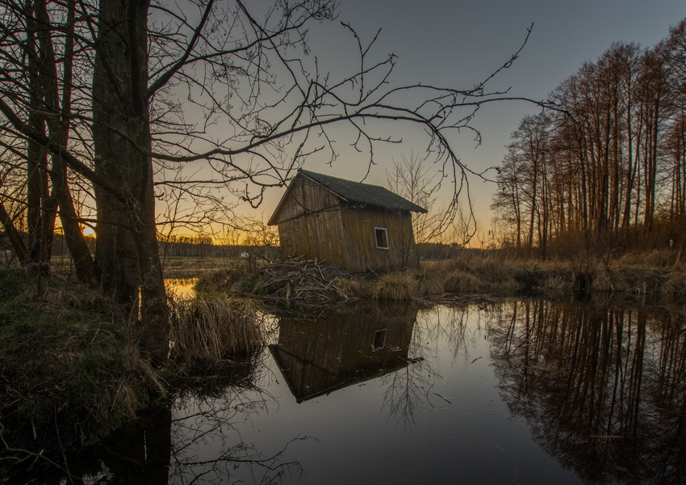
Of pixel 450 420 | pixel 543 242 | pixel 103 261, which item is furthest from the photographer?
pixel 543 242

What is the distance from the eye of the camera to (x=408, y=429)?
11.3 ft

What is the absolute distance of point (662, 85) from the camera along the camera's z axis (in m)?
17.7

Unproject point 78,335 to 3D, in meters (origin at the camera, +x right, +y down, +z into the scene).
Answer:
(-2.73, 0.96, 3.60)

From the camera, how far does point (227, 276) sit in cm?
1500

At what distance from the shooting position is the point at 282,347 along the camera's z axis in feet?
21.2

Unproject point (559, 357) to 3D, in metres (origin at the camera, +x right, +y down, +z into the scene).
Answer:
(3.46, 1.84, 5.57)

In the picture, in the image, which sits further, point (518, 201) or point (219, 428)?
point (518, 201)

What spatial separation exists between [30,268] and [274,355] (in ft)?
12.2

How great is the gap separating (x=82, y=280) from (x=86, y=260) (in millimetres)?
299

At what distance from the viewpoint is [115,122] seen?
13.5 ft

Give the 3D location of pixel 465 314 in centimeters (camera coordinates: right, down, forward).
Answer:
(354, 207, 1008)

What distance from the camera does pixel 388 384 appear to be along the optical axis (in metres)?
4.66

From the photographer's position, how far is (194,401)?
406cm

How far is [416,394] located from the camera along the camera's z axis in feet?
14.2

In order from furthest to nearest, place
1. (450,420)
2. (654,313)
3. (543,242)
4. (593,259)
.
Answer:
(543,242)
(593,259)
(654,313)
(450,420)

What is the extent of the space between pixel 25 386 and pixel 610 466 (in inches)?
189

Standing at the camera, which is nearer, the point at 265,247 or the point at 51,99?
the point at 51,99

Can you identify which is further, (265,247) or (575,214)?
(575,214)

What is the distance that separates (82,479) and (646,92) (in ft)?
84.7

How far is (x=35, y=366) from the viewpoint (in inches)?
120

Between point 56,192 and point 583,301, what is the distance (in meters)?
14.7

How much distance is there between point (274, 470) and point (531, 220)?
78.2 ft
